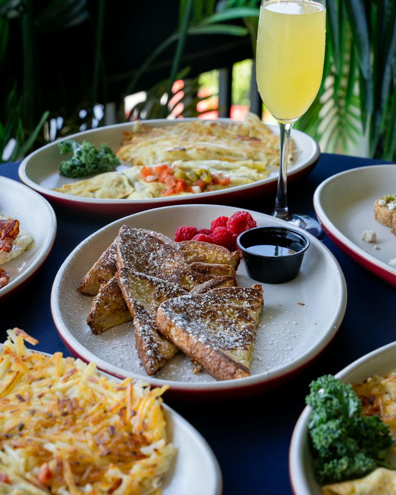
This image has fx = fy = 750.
How far away from the viewer does the raspberry at (240, 222) sit? (in centimetres) -> 68.9
From where this photo was taken, how far away is the black plastic ramekin at (273, 263)? (in centimetres) -> 63.4
How far do you reckon the raspberry at (240, 222) is from the black plastic ramekin at (273, 263)? (in centimetres) -> 7.1
How far from the camera would you say the spot at pixel (134, 181) is? (in centimetres) -> 84.6
Estimate the real-world distance between the spot at pixel (134, 181) and the spot at pixel (369, 204). (in centimetres) -> 26.0
Estimate the camera's range to the spot at pixel (224, 353). (in centimetres) -> 54.3
